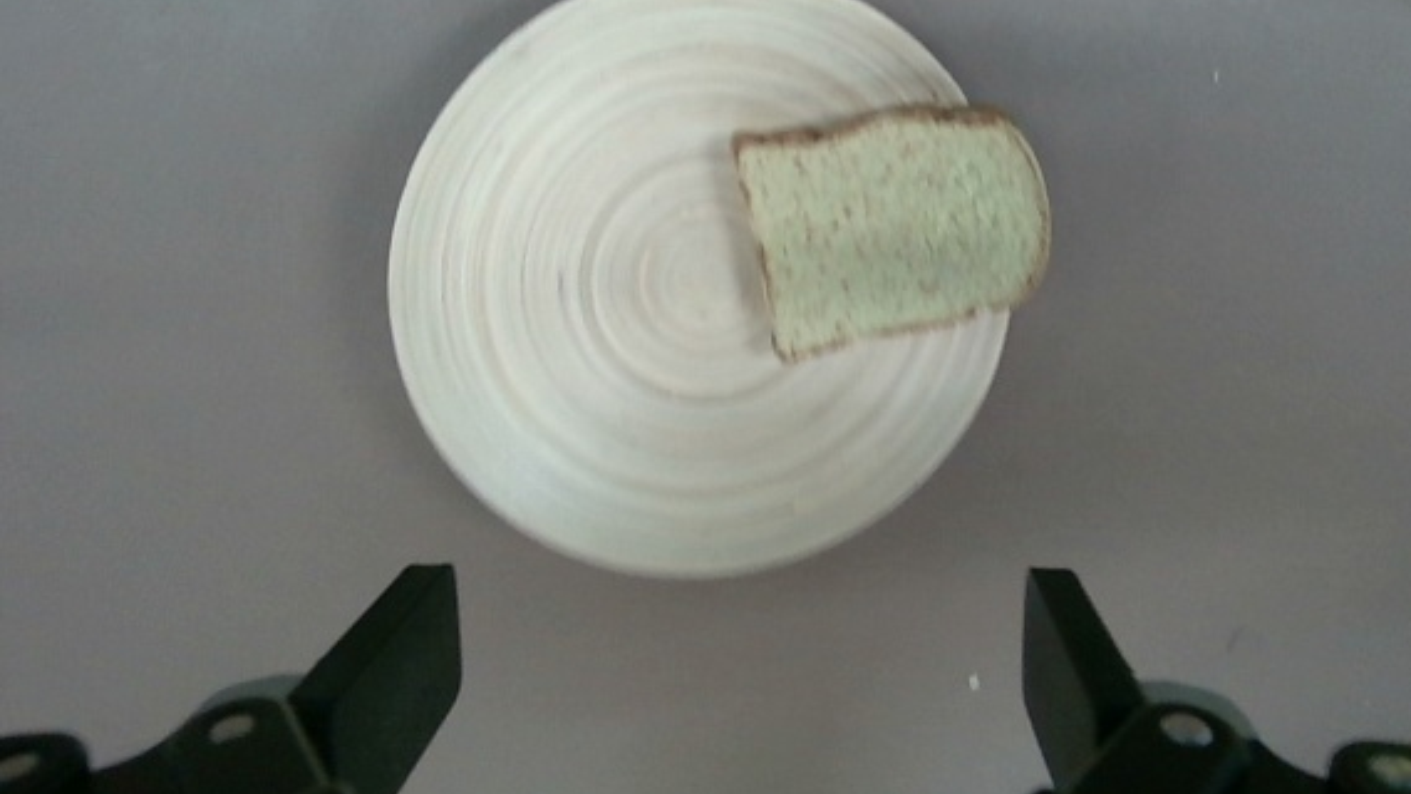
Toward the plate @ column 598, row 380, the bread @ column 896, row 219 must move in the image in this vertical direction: down.
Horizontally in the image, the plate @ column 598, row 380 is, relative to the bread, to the left.
